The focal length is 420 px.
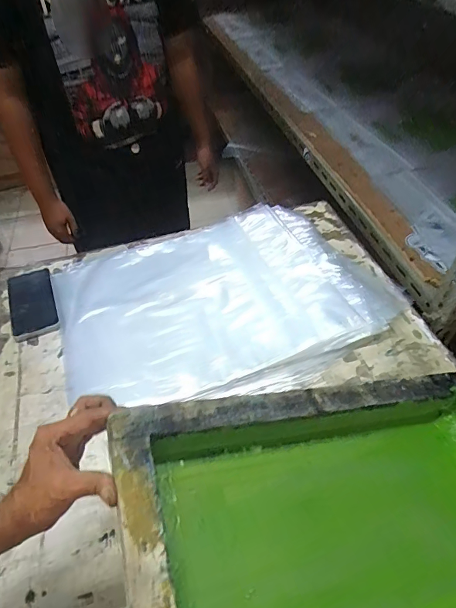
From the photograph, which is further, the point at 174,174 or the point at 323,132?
the point at 174,174

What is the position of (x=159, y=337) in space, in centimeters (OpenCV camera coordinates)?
(-11.3, 5.5, 68.5)

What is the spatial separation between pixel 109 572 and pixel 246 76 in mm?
1468

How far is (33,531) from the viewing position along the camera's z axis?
1.271 feet

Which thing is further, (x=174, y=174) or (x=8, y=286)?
(x=174, y=174)

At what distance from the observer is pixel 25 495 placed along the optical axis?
368 mm

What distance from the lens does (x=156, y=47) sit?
2.852 ft

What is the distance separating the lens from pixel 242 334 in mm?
682

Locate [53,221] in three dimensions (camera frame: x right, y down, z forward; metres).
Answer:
(-0.452, -0.214, 1.079)

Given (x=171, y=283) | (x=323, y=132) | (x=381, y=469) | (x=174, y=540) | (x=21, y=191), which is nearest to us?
(x=174, y=540)

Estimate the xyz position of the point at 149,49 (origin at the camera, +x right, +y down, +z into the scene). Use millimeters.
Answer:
(-162, -528, 863)

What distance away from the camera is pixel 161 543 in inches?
12.83

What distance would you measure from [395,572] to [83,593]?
32.7 cm

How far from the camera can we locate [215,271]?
0.783m

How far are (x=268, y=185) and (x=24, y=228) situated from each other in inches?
49.86

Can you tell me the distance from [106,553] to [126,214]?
111.5 cm

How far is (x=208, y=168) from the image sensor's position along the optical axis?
1.347 meters

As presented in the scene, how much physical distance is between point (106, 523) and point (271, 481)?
0.724ft

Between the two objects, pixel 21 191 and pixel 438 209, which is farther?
pixel 21 191

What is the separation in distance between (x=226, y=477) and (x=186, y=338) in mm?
301

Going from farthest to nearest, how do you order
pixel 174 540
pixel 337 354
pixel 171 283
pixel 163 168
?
pixel 163 168 > pixel 171 283 > pixel 337 354 > pixel 174 540

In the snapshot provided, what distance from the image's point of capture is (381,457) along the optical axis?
1.572ft

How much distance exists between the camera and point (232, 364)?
0.646m
